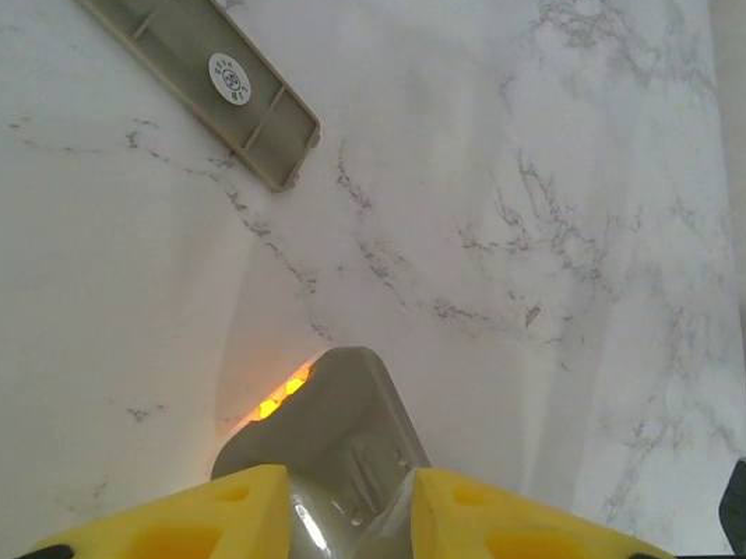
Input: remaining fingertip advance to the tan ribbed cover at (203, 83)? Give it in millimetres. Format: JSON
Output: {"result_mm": 54}
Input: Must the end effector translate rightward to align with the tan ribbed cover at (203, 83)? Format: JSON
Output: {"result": false}
